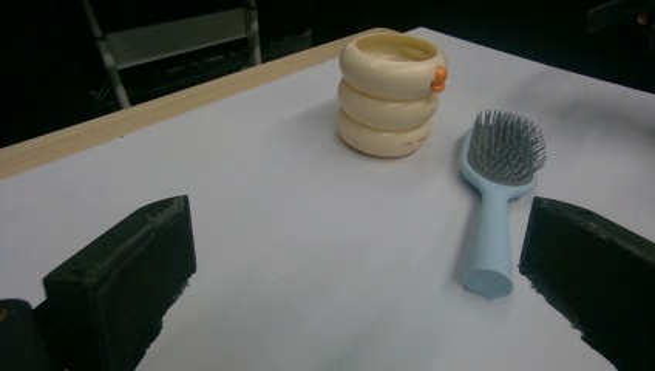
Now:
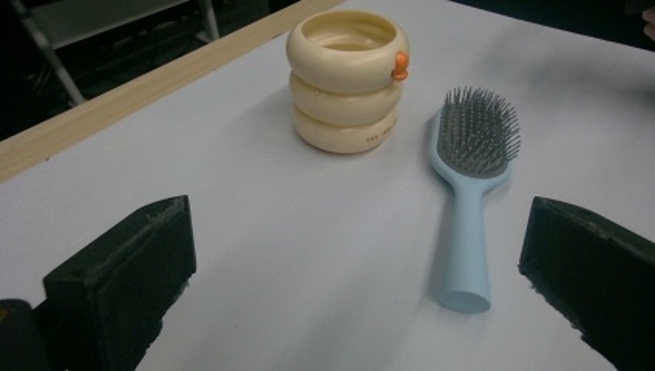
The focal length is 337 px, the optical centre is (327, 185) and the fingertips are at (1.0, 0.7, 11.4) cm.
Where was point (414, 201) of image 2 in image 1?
[443, 202]
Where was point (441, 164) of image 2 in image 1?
[470, 171]
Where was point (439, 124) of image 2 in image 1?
[470, 139]
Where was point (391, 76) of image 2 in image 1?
[430, 86]
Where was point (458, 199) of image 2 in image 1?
[484, 202]
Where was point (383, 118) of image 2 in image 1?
[420, 127]
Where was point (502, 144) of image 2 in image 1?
[529, 155]
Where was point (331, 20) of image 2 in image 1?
[379, 42]
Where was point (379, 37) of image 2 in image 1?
[420, 58]
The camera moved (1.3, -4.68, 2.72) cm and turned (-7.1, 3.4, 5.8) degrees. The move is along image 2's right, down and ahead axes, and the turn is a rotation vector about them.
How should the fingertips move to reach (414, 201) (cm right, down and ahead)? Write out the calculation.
Match in image 1: (443, 202)
Lens distortion: small
With the camera's turn undone = (443, 202) rotated by (7.1, -3.4, -5.8) degrees = (420, 150)
Shift in y = 150 - 201 = -51 px
Pixels from centre = 150 - 185 = -35 px
Depth = (focal length · move down - pixels from centre · move ahead) / shift = (337 · (-4.68) - (-35) · 2.72) / (-51) = (-1577.16 - (-95.2)) / (-51) = -1481.96 / (-51) = 29.1 cm
Right of the camera = (x - centre x) · depth / focal length = (414 - 327) · 29.1 / 337 = 7.5 cm
Down from the camera = (y - centre y) · depth / focal length = (201 - 185) · 29.1 / 337 = 1.4 cm
Offset = (right, down, depth) - fingertips = (7.5, 1.4, 29.1) - (1.0, 0.7, 11.4) = (6.5, 0.7, 17.7) cm
If I closed now, would that point be between the fingertips? no
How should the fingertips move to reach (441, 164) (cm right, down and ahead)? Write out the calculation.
Match in image 1: (470, 171)
Lens distortion: small
With the camera's turn undone = (470, 171) rotated by (7.1, -3.4, -5.8) degrees = (445, 116)
Shift in y = 116 - 164 = -48 px
Pixels from centre = 116 - 185 = -69 px
Depth = (focal length · move down - pixels from centre · move ahead) / shift = (337 · (-4.68) - (-69) · 2.72) / (-48) = (-1577.16 - (-187.68)) / (-48) = -1389.48 / (-48) = 28.9 cm
Right of the camera = (x - centre x) · depth / focal length = (441 - 327) · 28.9 / 337 = 9.8 cm
Down from the camera = (y - centre y) · depth / focal length = (164 - 185) · 28.9 / 337 = -1.8 cm
Offset = (right, down, depth) - fingertips = (9.8, -1.8, 28.9) - (1.0, 0.7, 11.4) = (8.8, -2.5, 17.5) cm
If I closed now, would that point be between the fingertips? no
